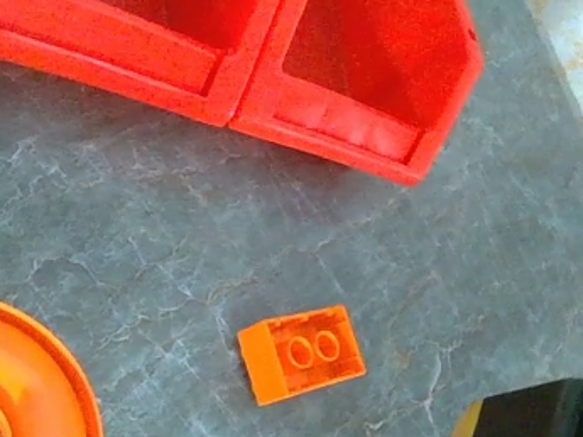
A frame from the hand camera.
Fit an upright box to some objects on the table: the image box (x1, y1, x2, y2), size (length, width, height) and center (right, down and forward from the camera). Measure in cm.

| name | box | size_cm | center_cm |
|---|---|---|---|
| orange toy brick | [238, 305, 365, 405] | [5.1, 3.3, 2.2] | [0.2, 5.8, 27.9] |

